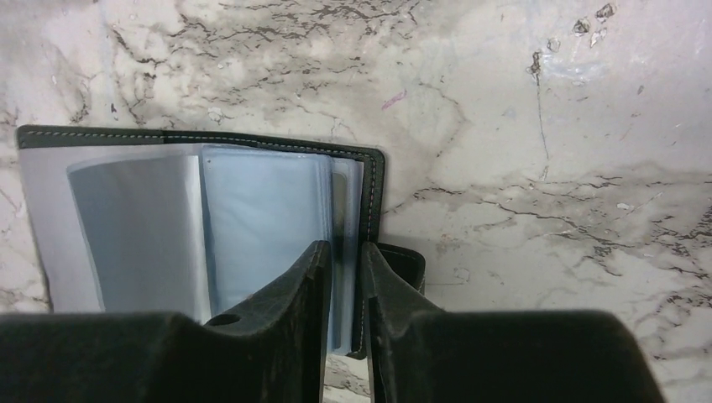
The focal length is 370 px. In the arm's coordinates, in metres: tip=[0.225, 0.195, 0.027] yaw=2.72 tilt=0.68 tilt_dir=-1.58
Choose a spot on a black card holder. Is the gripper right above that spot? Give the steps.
Black card holder: at (35, 136)
Where the gripper would land: (354, 240)
Offset right in the image ≈ -0.185 m
Offset up in the image ≈ 0.043 m
Image right, in the arm's axes = (cos(yaw), sin(yaw)) = (cos(2.72), sin(2.72)) = (-0.912, 0.409)
Image up, in the arm's axes = (-sin(yaw), cos(yaw)) = (-0.409, -0.912)
Move = offset right · image right + offset up · image up = -0.185 · (-0.912, 0.409) + 0.043 · (-0.409, -0.912) = (0.151, -0.115) m
New position = tip + move = (0.225, 0.195) + (0.151, -0.115) = (0.376, 0.080) m
Length of the move = √(0.151² + (-0.115)²) = 0.190 m
Lined up (within 0.02 m)? 0.190 ≥ 0.02, so no
